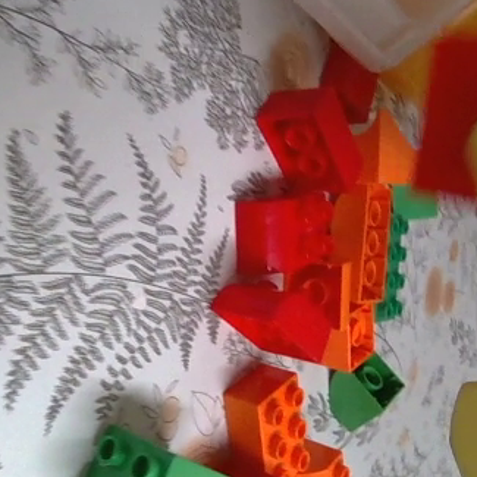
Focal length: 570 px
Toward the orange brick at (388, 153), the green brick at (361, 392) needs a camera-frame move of 1 cm right, 13 cm up and 2 cm back.
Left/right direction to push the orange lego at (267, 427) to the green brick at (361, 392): right.
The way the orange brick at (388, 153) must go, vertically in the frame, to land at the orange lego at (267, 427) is down.
